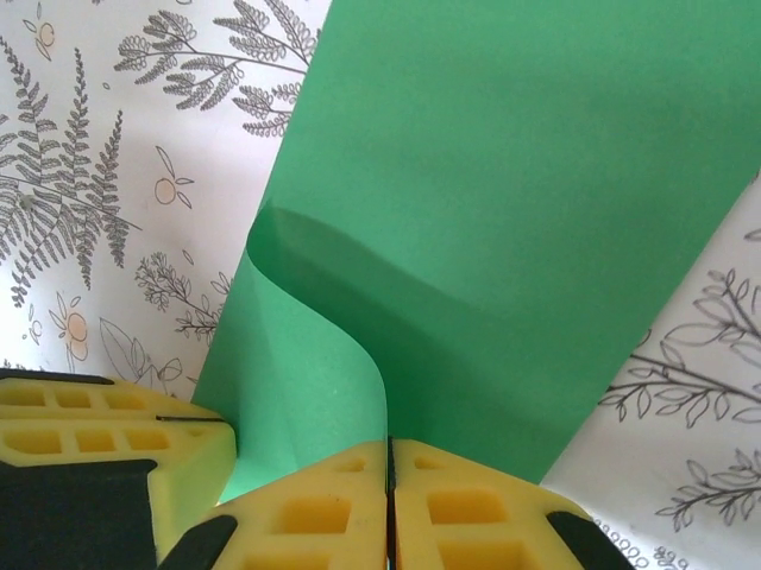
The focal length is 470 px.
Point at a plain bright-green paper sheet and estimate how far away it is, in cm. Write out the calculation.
Pixel: (503, 178)
Endpoints: (246, 248), (700, 248)
Apparent size = 700 - 246 = 454 px
Physical size ~ 10.5 cm
Depth = focal length * physical size / apparent size = 470 * 10.5 / 454 = 10.9 cm
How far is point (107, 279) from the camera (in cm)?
15.6
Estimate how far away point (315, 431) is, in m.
0.121
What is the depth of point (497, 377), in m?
0.105
